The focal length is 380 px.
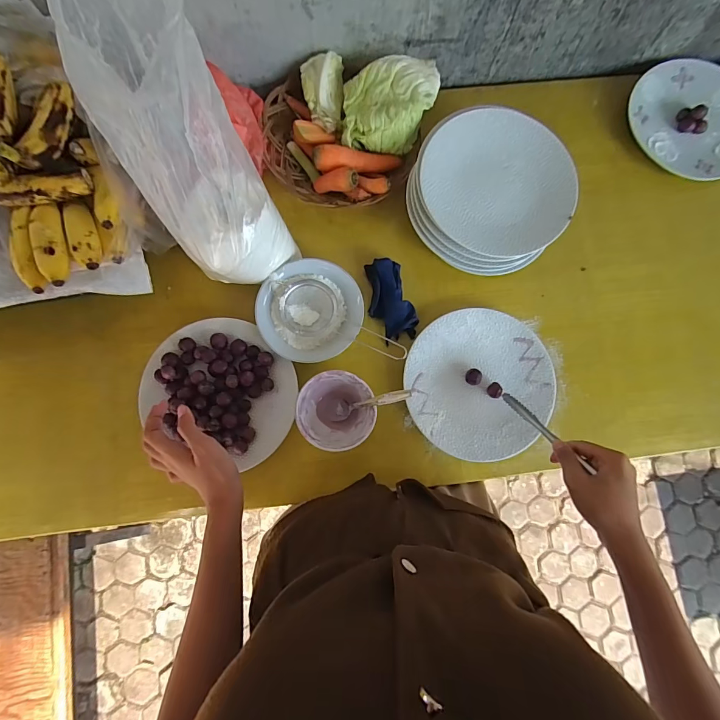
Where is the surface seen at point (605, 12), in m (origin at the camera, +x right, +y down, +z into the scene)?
(0.344, -0.486, 0.537)

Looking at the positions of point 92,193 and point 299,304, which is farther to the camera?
point 299,304

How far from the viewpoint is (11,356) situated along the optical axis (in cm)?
54.0

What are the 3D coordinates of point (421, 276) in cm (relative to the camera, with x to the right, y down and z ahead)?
(9.1, -12.3, 56.7)

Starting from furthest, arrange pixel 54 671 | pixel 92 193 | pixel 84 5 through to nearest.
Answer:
pixel 54 671 > pixel 92 193 > pixel 84 5

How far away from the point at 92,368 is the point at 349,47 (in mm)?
576

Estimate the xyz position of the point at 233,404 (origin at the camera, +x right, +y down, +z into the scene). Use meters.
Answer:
(-0.165, 0.058, 0.501)

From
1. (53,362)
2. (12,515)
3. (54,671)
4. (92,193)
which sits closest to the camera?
(92,193)

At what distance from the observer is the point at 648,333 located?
55.9 centimetres

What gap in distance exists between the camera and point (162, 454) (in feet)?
1.371

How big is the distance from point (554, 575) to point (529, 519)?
0.641ft

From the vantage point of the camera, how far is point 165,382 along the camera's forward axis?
501mm

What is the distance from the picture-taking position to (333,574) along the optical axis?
27.2cm

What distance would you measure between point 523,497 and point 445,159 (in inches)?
45.65

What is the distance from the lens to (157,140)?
322 mm

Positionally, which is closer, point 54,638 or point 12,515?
point 12,515

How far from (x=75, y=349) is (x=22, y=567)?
514 millimetres

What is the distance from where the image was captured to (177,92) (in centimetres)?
30.7

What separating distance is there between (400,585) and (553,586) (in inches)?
53.00

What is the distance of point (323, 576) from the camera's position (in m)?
0.274

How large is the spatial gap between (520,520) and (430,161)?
1208mm

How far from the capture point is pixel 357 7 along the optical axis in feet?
1.597
